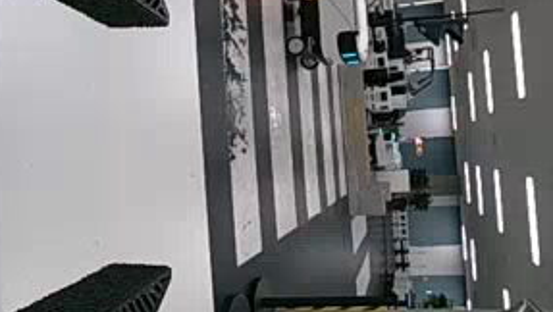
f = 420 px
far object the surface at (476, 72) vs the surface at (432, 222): The surface at (432, 222)
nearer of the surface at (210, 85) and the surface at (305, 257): The surface at (210, 85)
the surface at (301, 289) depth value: 12 ft
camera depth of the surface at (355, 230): 23 ft
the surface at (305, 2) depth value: 12 ft
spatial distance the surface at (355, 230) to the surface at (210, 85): 17 ft
